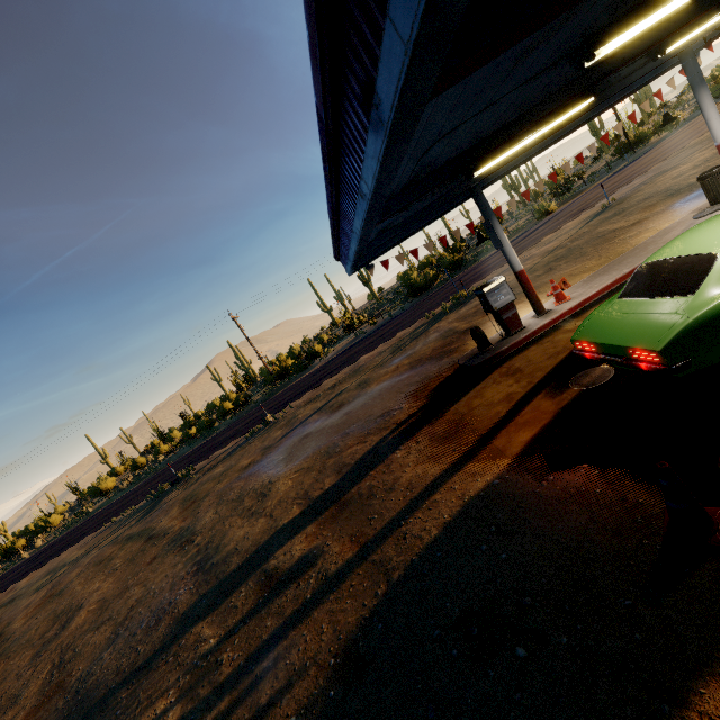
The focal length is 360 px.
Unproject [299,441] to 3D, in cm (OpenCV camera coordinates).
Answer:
(-221, 300, 1323)

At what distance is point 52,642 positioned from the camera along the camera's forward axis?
32.7 feet

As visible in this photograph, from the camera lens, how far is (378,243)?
30.4 ft

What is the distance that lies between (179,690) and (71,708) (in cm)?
334

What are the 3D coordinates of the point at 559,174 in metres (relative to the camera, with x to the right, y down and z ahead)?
(32.73, -30.33, 59.00)

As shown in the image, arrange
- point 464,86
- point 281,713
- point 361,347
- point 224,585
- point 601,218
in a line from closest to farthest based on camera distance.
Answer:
point 464,86, point 281,713, point 224,585, point 601,218, point 361,347

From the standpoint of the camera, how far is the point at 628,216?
1436 cm

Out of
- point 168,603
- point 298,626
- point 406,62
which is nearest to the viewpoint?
point 406,62

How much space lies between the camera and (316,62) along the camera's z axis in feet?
7.74

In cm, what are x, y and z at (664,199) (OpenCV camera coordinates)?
(1151, -606, 1362)

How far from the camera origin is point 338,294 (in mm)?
75438

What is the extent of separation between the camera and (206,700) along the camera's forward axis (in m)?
4.71

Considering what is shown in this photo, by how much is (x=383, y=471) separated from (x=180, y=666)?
14.8ft

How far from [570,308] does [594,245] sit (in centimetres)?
630

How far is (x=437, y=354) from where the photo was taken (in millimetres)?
12828

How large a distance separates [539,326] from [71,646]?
560 inches

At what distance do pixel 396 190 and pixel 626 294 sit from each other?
3823 mm

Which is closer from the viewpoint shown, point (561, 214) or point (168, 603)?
point (168, 603)

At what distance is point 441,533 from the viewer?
4.86m

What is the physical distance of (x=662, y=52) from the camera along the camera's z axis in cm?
740

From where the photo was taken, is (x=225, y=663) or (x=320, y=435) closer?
(x=225, y=663)

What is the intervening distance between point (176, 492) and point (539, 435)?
60.1 feet

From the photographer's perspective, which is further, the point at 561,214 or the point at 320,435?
the point at 561,214
